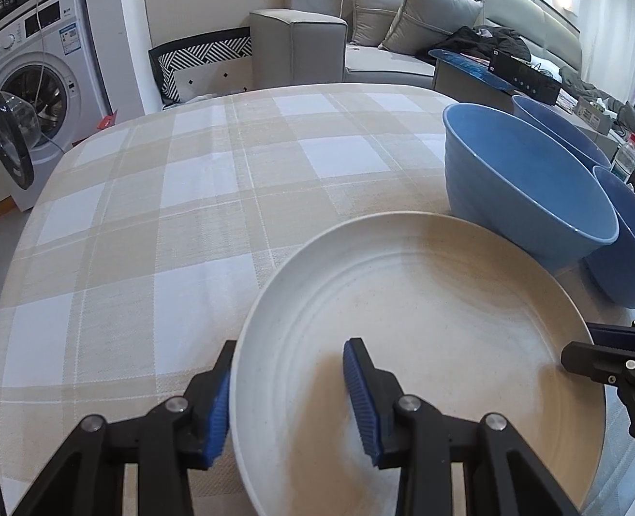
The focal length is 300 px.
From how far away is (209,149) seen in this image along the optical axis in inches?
11.66

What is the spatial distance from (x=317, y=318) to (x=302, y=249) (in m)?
0.034

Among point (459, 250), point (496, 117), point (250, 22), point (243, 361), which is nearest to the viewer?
point (243, 361)

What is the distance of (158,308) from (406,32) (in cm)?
145.4

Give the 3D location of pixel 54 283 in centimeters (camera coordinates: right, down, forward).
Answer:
(-21.9, 1.9, 17.5)

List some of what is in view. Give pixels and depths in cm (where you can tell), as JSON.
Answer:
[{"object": "cream plate", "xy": [434, 350], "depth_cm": 14.0}, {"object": "washing machine", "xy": [37, 94]}, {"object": "sofa", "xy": [387, 62], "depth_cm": 95.4}]

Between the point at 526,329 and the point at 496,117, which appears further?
the point at 496,117

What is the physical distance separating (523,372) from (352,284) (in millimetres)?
118

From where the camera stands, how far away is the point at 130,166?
0.279 m

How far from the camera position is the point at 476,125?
224mm

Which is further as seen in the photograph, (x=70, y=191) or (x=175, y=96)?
(x=175, y=96)

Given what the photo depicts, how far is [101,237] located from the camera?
21.0 cm

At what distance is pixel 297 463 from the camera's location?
9.7 cm

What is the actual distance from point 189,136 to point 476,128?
0.317m

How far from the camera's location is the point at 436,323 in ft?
0.494

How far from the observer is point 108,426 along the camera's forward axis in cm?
5.9

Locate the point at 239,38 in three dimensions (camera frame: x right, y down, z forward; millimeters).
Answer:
(-379, -1151, 1197)

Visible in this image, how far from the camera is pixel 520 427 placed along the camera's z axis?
0.113m
